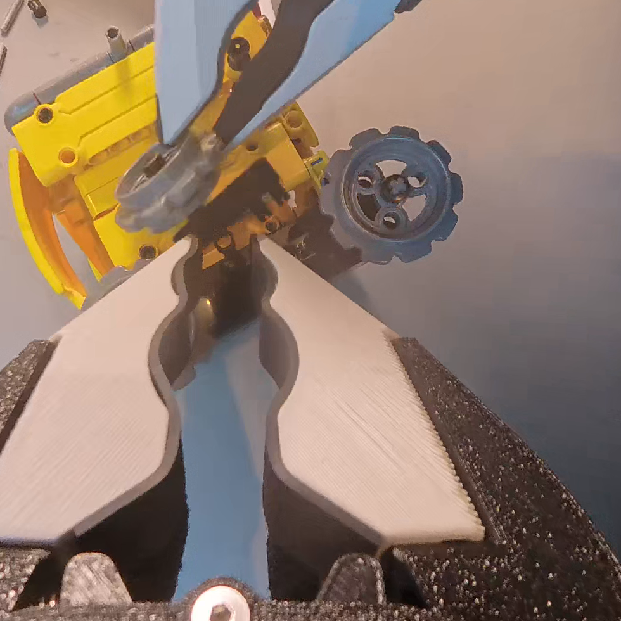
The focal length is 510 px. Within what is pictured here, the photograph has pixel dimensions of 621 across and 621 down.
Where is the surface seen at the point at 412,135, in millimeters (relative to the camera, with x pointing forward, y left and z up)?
(151, -28, 51)

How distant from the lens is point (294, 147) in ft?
0.561

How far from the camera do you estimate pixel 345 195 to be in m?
0.148

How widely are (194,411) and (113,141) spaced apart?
129mm

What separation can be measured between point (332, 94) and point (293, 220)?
0.410 ft

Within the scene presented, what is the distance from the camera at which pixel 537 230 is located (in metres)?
0.263

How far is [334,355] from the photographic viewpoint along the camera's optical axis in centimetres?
9.5

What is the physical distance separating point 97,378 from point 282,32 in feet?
0.348

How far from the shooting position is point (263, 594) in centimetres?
22.5

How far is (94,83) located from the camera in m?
0.157

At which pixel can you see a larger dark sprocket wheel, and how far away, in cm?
(391, 196), 15.1 cm

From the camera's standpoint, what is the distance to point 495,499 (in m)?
0.074

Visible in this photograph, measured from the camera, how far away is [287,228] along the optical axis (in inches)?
6.89

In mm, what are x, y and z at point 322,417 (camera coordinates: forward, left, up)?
(82, -1, -17)
